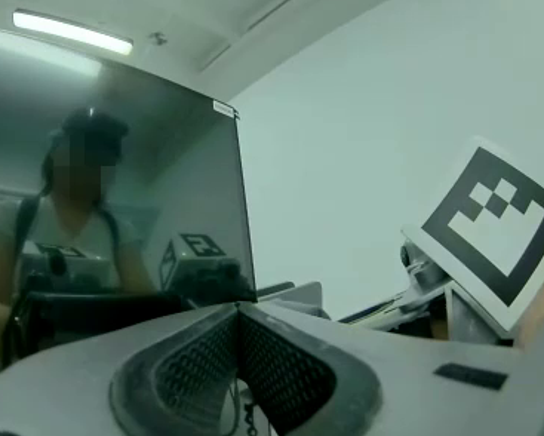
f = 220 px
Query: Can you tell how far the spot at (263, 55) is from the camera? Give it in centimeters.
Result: The depth is 210.0 centimeters.
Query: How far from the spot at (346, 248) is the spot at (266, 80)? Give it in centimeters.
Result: It comes to 153.3 centimeters.
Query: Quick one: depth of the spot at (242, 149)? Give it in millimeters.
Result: Around 1959 millimeters.
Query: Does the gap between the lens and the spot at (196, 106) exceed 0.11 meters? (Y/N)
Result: Y.
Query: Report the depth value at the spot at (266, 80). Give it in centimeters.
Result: It's roughly 177.2 centimeters from the lens.
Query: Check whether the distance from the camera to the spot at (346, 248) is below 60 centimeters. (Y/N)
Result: N.
